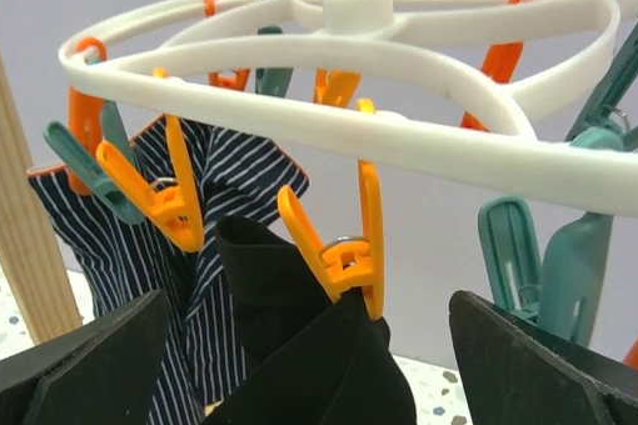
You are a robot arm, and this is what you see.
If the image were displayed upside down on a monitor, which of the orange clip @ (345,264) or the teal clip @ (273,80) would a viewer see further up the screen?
the orange clip
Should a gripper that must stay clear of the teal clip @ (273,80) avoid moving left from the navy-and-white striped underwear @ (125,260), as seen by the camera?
no
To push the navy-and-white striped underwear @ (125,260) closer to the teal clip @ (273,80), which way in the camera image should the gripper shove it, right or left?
right
